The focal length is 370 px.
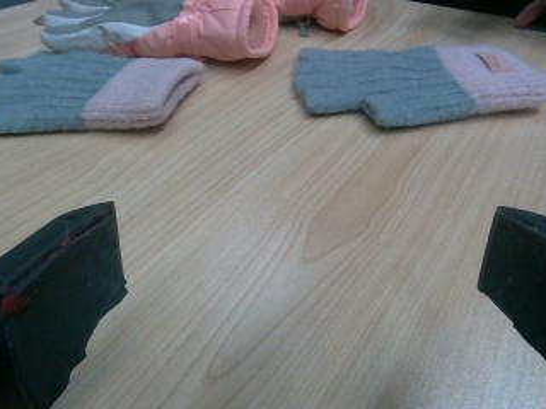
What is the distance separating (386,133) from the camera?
0.223 metres

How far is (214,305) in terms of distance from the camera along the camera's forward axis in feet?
0.458

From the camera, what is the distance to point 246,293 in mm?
143

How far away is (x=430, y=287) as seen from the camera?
145 mm

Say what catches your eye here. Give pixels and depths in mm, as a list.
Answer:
- knit gloves (84,89): 242 mm

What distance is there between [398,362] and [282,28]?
320 millimetres

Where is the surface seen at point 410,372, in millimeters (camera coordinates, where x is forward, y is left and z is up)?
(121, -45, -55)

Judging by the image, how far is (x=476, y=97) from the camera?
229 millimetres

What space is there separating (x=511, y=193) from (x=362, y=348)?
0.384 ft

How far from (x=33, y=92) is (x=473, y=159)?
27.9 cm

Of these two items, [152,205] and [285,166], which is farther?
[285,166]

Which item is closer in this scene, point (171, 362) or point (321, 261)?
point (171, 362)

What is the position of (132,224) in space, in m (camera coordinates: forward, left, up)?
(0.170, 0.065, -0.009)

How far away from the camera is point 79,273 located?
75 millimetres

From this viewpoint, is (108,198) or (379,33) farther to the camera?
(379,33)

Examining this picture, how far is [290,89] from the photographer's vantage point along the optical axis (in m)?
0.265

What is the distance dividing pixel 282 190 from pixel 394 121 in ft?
0.280

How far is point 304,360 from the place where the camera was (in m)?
0.124
